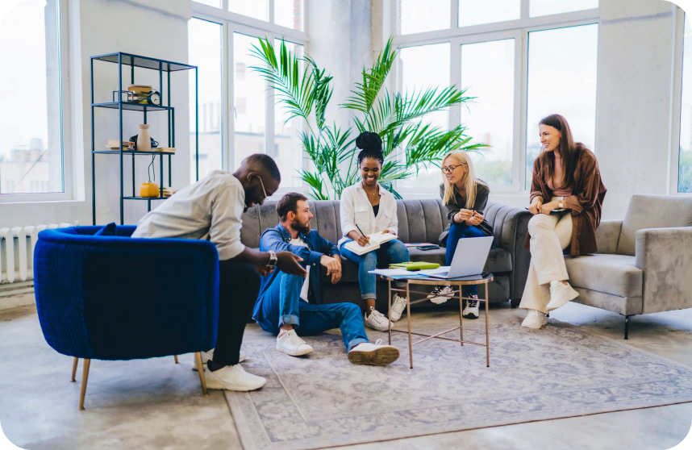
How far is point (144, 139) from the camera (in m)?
4.451
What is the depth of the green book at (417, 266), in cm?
302.9
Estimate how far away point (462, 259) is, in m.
2.835
